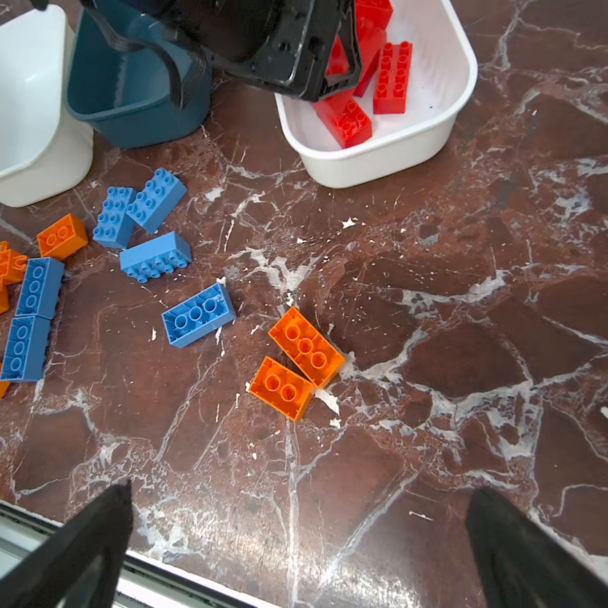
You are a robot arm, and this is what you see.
Operator: Suppose the picture is shown in a mirror. Does the blue brick seen at (203, 313) then appear on the left?
Robot: no
Operator: Would it be wrong to say the blue brick seen at (203, 313) is in the left half of the picture?
Robot: no
Operator: Would shoving the white tub seen at (14, 83) rightward bring it closer to the middle of the picture?
Robot: yes
